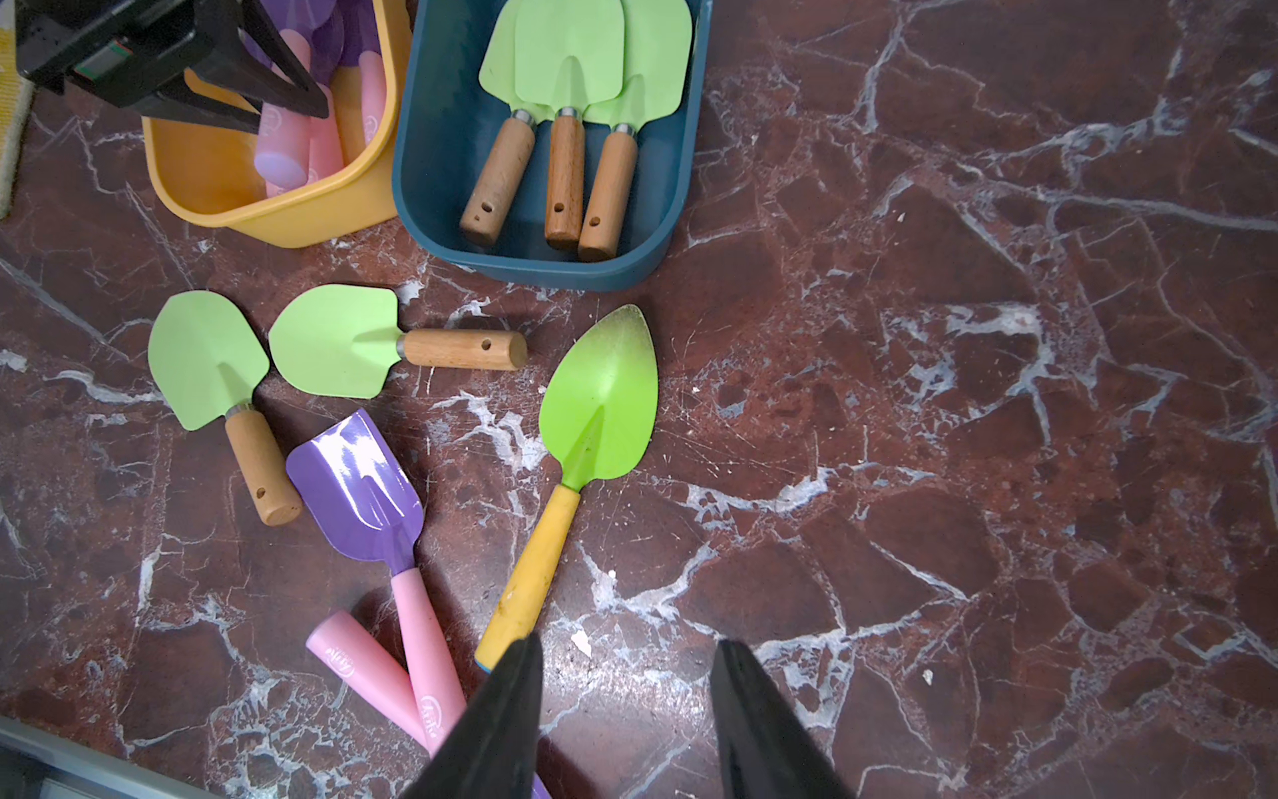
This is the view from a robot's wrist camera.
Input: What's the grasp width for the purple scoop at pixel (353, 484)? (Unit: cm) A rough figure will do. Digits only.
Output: 7
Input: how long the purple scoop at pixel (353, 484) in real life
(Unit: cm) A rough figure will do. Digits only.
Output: 10
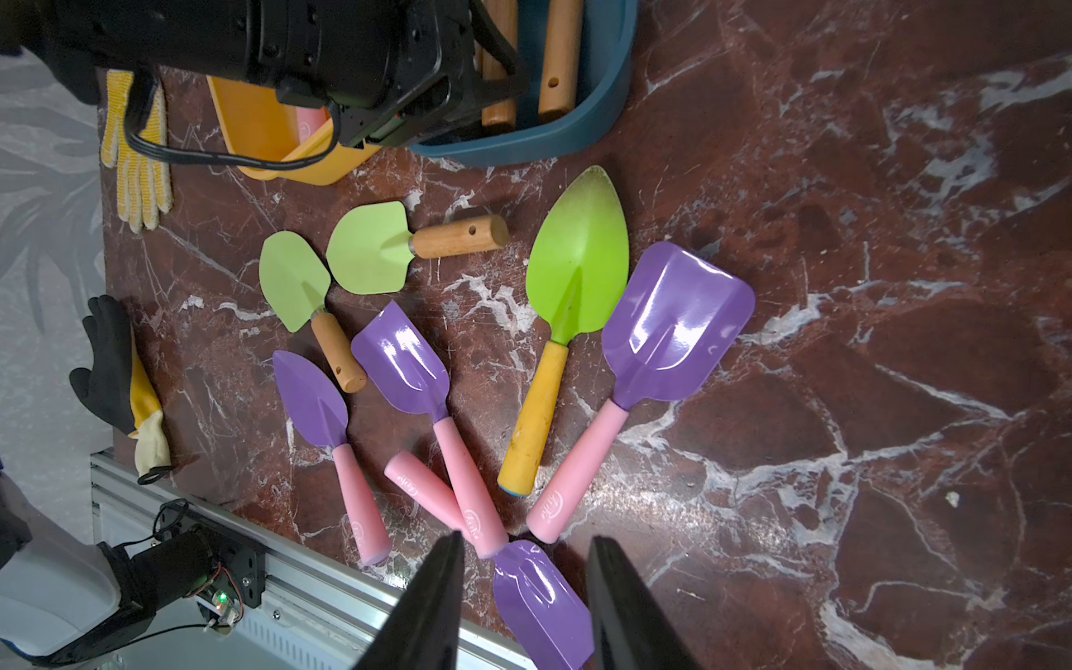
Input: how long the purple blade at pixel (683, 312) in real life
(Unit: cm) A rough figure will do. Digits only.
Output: 10
